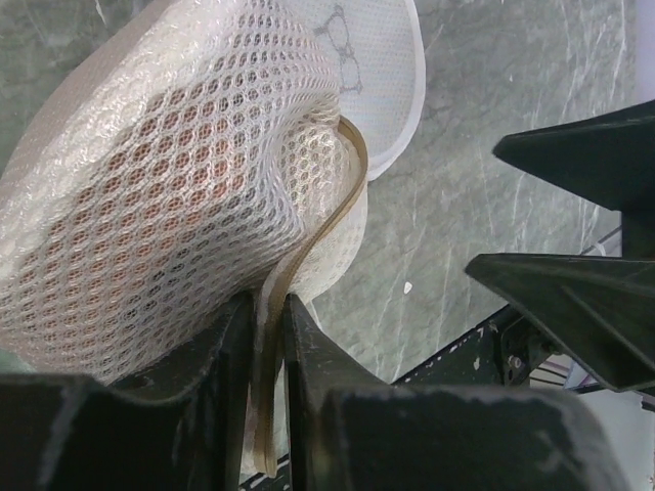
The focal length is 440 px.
I need to know if the point at 28,123 is closer than 20 in to the camera.
[1] Yes
[2] No
-> 1
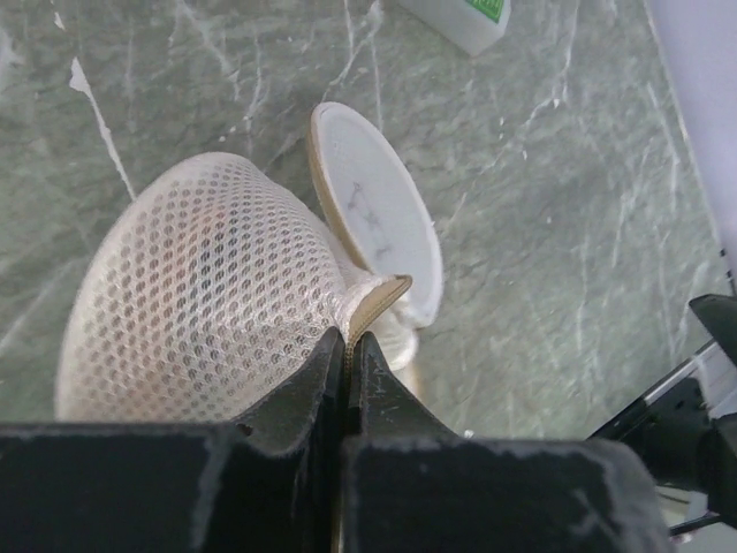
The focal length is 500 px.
I need to know if the point at 714,213 is closer than 10 in to the camera.
[1] Yes
[2] No
-> 2
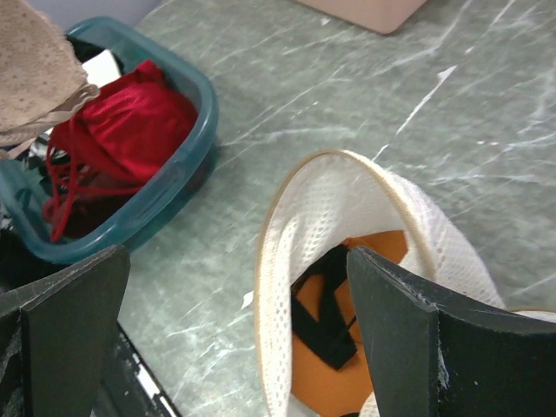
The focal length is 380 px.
I need to know if the point at 57,118 is closer than 20 in to the camera.
[1] Yes
[2] No
-> 1
